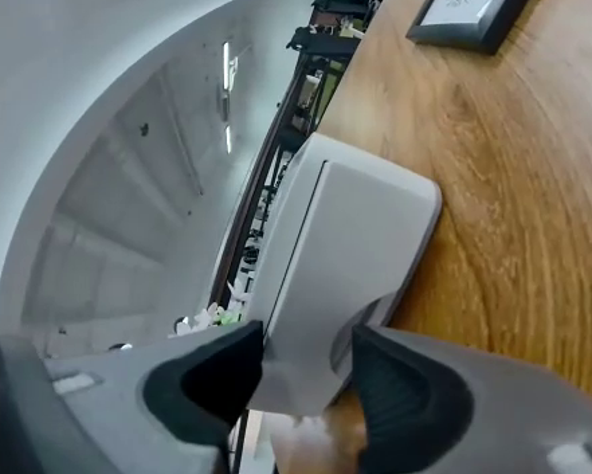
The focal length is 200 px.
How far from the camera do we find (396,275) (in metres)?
0.12

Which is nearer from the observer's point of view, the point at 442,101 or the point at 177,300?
the point at 442,101

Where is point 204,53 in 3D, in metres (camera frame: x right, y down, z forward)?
(-1.911, -3.715, 3.011)

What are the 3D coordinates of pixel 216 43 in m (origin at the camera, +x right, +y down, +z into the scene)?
(-1.786, -4.191, 3.177)

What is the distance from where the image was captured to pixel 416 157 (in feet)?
0.45

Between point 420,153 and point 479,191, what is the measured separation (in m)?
0.07

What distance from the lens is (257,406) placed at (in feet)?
0.41

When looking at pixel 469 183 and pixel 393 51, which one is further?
pixel 393 51

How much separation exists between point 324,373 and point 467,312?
0.10m

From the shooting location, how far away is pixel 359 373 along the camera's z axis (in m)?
0.10

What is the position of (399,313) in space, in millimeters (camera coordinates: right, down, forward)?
(67, 51, 119)

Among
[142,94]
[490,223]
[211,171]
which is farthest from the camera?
[211,171]

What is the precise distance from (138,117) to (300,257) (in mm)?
3693

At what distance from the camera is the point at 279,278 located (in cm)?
11.1

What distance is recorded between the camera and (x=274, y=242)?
109mm

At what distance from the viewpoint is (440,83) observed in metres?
0.12

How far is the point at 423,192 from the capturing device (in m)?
0.10

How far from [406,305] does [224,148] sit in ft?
19.58

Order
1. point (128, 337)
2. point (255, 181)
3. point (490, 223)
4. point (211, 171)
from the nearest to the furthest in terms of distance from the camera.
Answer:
1. point (490, 223)
2. point (255, 181)
3. point (128, 337)
4. point (211, 171)

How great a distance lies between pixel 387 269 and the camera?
11.3cm

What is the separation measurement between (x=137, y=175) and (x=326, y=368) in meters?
3.89

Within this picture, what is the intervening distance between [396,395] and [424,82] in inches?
9.17

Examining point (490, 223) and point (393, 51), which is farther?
point (393, 51)
